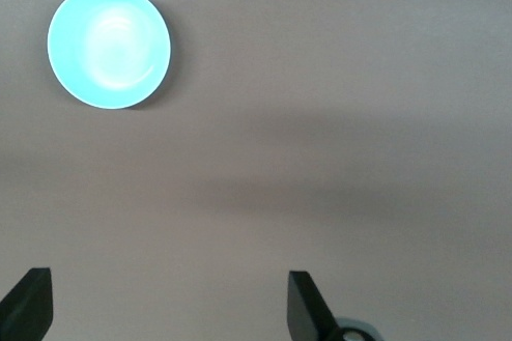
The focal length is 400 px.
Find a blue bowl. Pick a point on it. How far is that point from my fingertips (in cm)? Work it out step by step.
Where the fingertips would meet: at (174, 279), depth ≈ 16.4 cm
Blue bowl: at (109, 45), depth ≈ 42.5 cm
Ahead = object depth − fingertip depth = 42.5 − 16.4 = 26.1 cm
Right of the fingertips ≈ -8.6 cm
Down from the fingertips ≈ -15.3 cm
Total distance = √(ahead² + right² + down²) = √(26.1² + (-8.6)² + (-15.3)²) = 31.5 cm
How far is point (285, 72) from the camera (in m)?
0.440
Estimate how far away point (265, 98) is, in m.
0.446
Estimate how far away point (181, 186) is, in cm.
46.8
